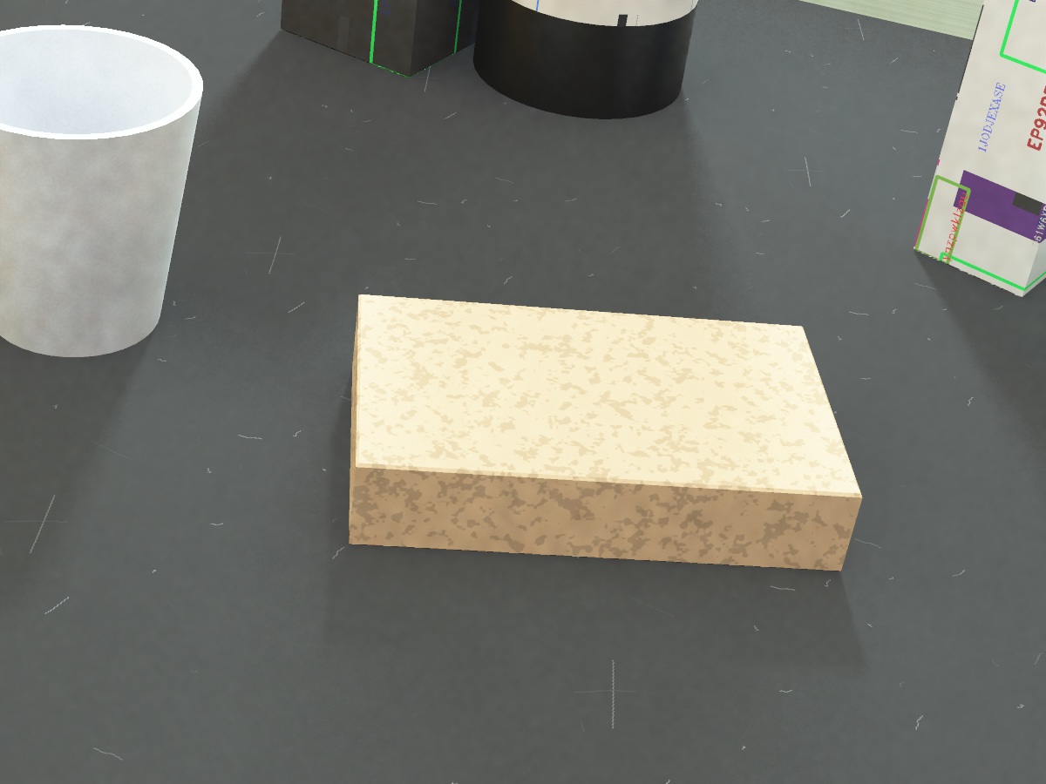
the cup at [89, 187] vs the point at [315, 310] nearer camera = the cup at [89, 187]
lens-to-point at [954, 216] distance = 65.7 cm
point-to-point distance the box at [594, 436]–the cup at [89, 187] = 15.7 cm
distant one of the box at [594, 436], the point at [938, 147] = the point at [938, 147]
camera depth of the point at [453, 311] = 54.6 cm
